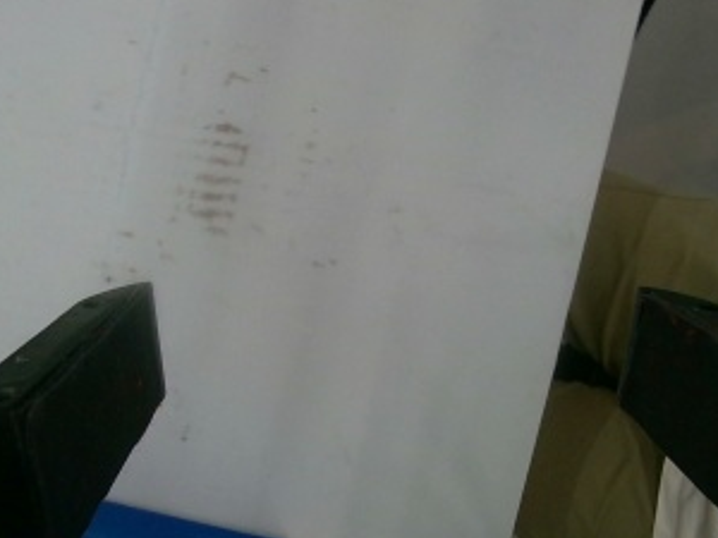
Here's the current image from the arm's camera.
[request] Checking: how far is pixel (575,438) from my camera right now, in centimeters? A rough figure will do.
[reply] around 45 cm
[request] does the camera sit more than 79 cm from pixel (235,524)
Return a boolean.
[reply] false
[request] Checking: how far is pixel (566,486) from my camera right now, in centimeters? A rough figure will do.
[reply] around 43 cm
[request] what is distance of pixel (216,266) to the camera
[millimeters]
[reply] around 320 mm
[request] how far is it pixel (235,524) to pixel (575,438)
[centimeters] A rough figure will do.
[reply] around 29 cm
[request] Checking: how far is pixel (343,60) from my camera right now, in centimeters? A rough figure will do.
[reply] around 33 cm
